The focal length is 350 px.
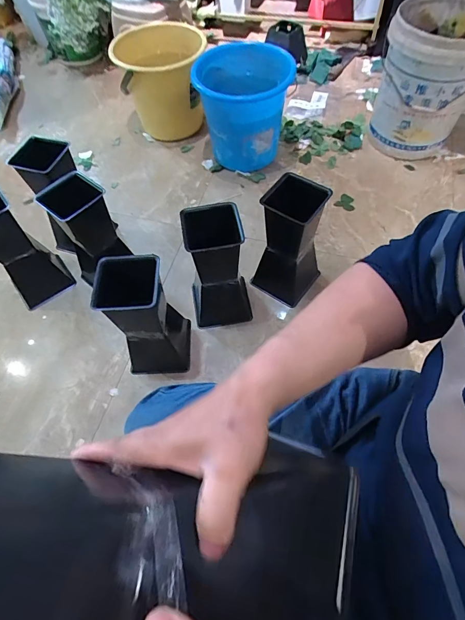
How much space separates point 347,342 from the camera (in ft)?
0.99

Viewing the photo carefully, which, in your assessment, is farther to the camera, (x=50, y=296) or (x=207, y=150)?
(x=207, y=150)

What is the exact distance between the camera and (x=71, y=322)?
0.95m

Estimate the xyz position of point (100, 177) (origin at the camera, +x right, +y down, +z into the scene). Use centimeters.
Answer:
(-46.6, -46.8, 123.9)

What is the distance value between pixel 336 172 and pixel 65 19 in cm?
125.7

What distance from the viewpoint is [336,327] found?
29.0 cm

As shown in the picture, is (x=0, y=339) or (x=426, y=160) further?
(x=426, y=160)

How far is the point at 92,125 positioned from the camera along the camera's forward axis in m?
1.36

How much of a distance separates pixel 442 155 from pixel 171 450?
4.515 ft

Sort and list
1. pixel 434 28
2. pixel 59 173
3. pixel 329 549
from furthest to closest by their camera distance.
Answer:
pixel 434 28, pixel 59 173, pixel 329 549

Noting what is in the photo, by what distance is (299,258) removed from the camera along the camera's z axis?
0.84 metres

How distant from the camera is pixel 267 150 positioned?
1.16 metres

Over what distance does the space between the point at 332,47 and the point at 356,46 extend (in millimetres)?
139

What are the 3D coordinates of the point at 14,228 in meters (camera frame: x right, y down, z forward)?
(-0.509, -0.191, 0.817)

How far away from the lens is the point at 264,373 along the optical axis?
262 millimetres

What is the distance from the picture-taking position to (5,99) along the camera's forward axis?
1.38 m

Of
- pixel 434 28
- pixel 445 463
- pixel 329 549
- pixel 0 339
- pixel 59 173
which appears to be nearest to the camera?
pixel 445 463

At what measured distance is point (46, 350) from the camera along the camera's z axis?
0.91 m

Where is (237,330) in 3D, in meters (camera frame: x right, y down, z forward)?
(0.014, 0.054, 0.914)

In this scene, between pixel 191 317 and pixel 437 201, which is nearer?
pixel 191 317

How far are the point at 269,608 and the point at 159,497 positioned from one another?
0.11 metres

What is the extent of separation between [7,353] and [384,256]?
3.125 feet

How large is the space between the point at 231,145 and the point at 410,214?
1.949ft
